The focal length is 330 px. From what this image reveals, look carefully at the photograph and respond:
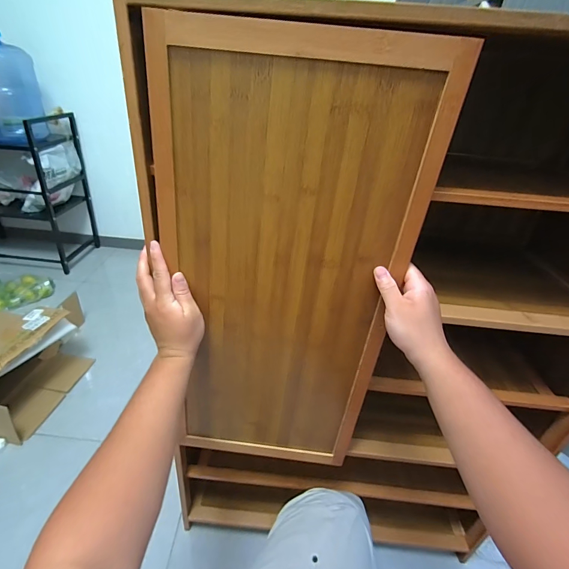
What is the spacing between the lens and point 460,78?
30.4cm

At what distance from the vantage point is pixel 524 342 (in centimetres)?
66.2

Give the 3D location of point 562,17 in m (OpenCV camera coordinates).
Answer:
(0.237, -0.230, 0.283)

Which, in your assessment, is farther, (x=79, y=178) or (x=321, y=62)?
(x=79, y=178)

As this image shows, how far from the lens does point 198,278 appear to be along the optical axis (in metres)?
0.436

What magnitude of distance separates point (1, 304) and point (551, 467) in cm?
177.6

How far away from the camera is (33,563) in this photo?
270 millimetres

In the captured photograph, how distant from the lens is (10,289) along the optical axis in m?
1.408

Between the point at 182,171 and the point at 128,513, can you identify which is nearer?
the point at 128,513

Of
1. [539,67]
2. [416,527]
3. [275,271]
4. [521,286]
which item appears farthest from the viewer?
[416,527]

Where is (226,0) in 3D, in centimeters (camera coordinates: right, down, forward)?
(-5.2, -25.4, 27.7)

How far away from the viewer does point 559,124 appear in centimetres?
58.5

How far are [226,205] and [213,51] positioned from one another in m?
0.153

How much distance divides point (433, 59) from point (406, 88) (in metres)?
0.030

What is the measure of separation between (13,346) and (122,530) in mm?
896

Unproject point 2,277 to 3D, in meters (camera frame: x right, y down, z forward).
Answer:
(-1.333, -0.040, 1.500)

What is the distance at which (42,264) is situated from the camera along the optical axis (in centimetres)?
170.8

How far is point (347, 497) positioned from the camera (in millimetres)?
614

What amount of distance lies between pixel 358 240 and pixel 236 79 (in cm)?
22.0

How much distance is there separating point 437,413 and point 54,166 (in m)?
1.743

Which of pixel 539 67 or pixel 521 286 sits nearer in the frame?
pixel 539 67

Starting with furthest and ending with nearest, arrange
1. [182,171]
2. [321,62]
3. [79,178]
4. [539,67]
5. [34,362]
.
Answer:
[79,178], [34,362], [539,67], [182,171], [321,62]

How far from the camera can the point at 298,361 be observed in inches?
20.09
